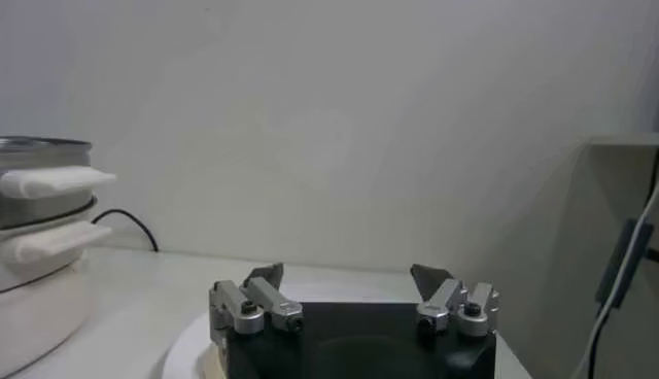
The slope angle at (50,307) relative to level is 88°.
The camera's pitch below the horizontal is 9°.
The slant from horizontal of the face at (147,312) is 0°.
